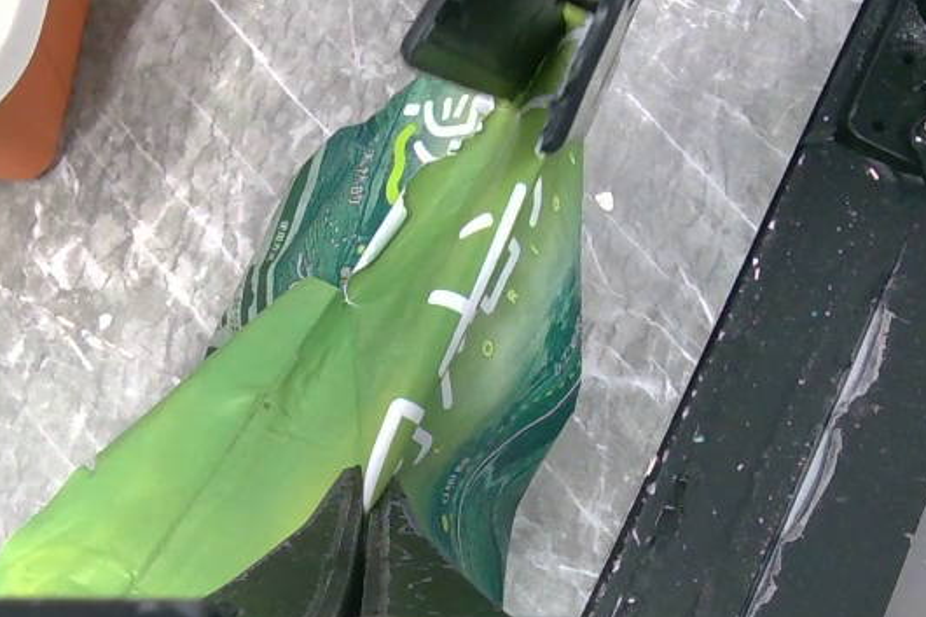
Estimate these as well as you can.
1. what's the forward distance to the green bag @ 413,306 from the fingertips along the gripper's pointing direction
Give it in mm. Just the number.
31
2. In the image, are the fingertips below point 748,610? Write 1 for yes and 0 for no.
0
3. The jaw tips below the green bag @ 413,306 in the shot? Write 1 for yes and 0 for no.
1
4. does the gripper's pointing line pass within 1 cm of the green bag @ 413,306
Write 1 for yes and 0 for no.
0
